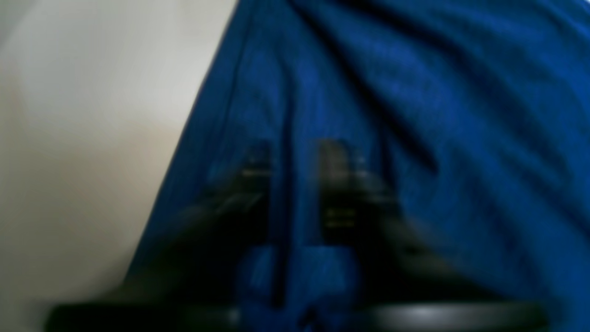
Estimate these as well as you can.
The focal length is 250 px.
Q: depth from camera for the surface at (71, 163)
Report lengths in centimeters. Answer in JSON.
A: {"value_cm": 15.1}
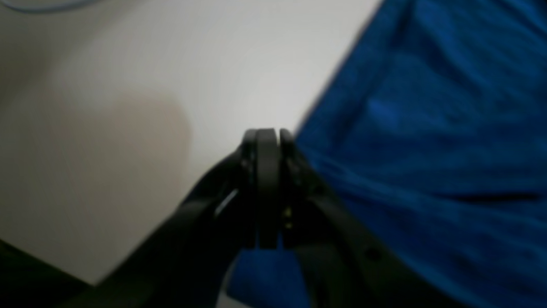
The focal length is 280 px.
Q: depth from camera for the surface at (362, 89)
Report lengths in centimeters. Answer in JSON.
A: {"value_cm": 17.9}
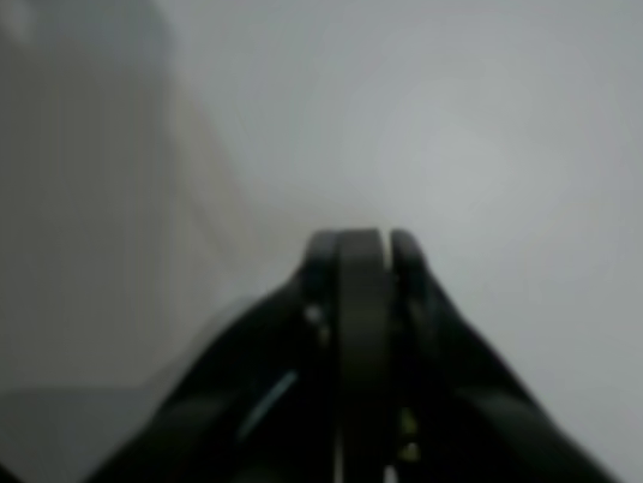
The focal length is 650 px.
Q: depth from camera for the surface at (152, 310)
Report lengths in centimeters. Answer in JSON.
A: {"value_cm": 17.7}
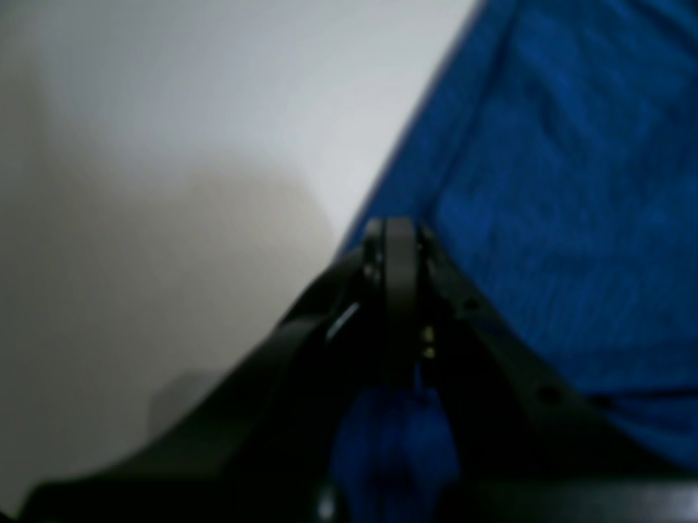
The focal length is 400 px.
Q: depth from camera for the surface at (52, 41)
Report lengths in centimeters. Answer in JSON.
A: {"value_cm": 21.1}
